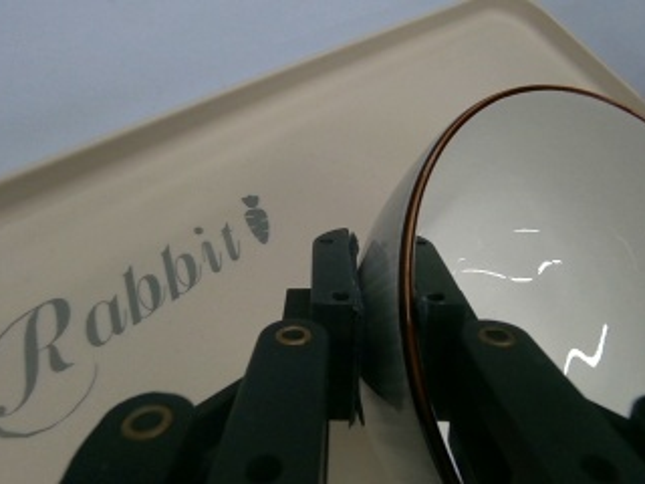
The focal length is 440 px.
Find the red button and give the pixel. Not visible
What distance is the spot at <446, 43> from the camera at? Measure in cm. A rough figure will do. ~25cm
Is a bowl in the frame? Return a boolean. True
